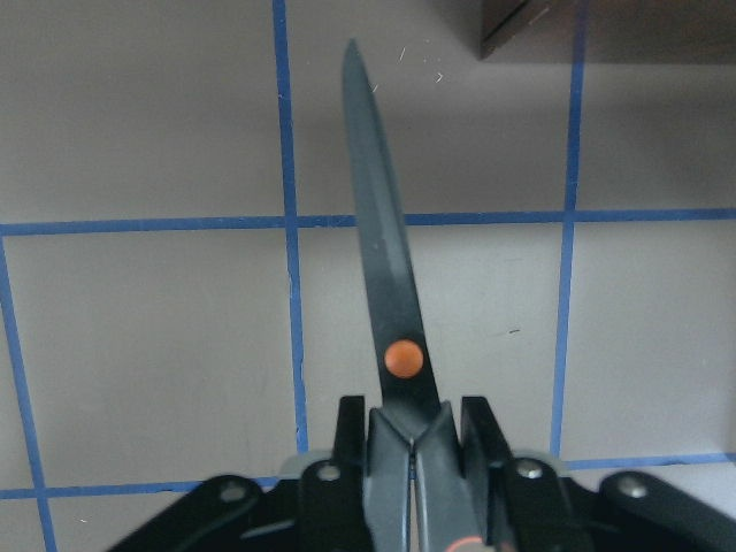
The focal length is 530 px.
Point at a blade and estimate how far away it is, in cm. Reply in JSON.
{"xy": [409, 399], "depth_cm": 14.0}
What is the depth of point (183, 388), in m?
0.464
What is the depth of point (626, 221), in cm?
46.3
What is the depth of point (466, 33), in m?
0.428
